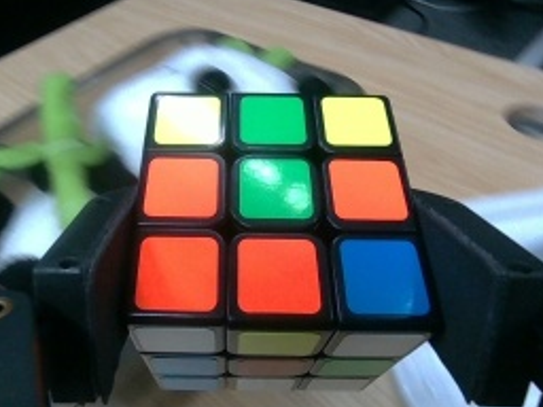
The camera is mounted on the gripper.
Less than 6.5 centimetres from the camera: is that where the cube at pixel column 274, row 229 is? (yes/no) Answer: No.
